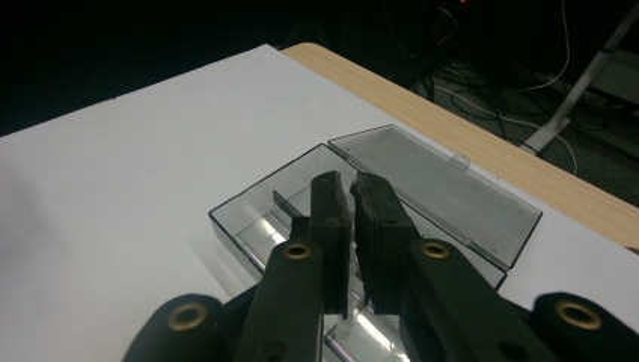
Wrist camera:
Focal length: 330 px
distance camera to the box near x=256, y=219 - 11.7 inches
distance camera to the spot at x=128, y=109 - 15.8 inches
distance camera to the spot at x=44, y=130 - 14.4 inches
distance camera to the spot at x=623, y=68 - 49.2 inches
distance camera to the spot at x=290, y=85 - 18.0 inches
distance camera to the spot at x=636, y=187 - 50.5 inches
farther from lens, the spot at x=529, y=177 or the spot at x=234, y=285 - the spot at x=529, y=177
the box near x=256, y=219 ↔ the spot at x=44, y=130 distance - 11.0 inches
